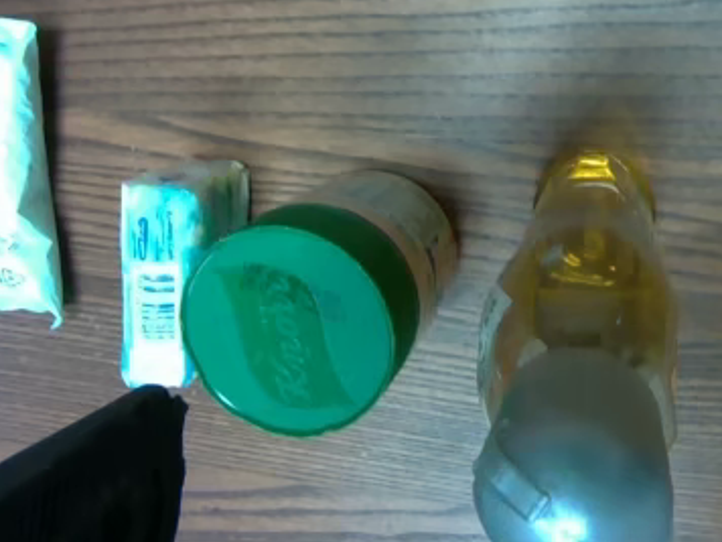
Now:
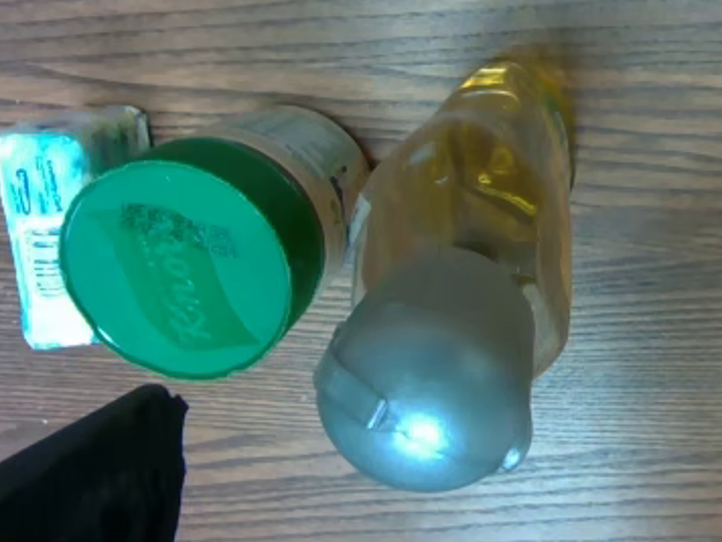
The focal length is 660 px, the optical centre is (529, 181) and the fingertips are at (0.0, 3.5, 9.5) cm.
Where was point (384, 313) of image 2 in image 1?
[539, 412]
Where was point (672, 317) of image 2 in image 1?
out of view
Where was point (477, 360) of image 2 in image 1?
[623, 461]
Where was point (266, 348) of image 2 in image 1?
[362, 410]
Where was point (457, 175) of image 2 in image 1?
[583, 273]
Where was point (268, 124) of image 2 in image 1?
[372, 193]
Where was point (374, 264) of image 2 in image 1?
[511, 356]
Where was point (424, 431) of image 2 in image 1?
[579, 528]
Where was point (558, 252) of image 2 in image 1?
[669, 349]
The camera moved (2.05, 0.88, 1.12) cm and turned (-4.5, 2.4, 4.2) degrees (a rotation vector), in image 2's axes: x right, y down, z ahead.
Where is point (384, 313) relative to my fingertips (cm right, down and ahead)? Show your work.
Match in image 1: (539, 412)
Lens distortion: small
Corrected for the turn = (539, 412) rotated by (4.5, -2.4, -4.2) degrees = (526, 355)
Shift in x = 526 - 384 = 142 px
Pixels from centre = 526 - 529 = -3 px
Depth = (focal length × move right - pixels from centre × move ahead) / shift = (660 × 2.05 - (-3) × 1.12) / 142 = (1353 - (-3.36)) / 142 = 1356.36 / 142 = 9.6 cm
Right of the camera = (x - centre x) × depth / focal length = (384 - 529) × 9.6 / 660 = -2.1 cm
Down from the camera = (y - centre y) × depth / focal length = (313 - 181) × 9.6 / 660 = 1.9 cm
Offset = (right, down, depth) - fingertips = (-2.1, 1.9, 9.6) - (0.0, 3.5, 9.5) = (-2.1, -1.6, 0.1) cm
Between the fingers? maybe
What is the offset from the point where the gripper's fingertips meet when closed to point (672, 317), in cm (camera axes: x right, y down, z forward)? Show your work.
Match in image 1: out of view, so can't triangulate
Depth by eye ≈ 26.3 cm
Right of the camera = (x - centre x) × depth / focal length = (672 - 529) × 26.3 / 660 = 5.7 cm
Down from the camera = (y - centre y) × depth / focal length = (317 - 181) × 26.3 / 660 = 5.4 cm
Offset = (right, down, depth) - fingertips = (5.7, 5.4, 26.3) - (0.0, 3.5, 9.5) = (5.7, 1.9, 16.8) cm
Between the fingers? no
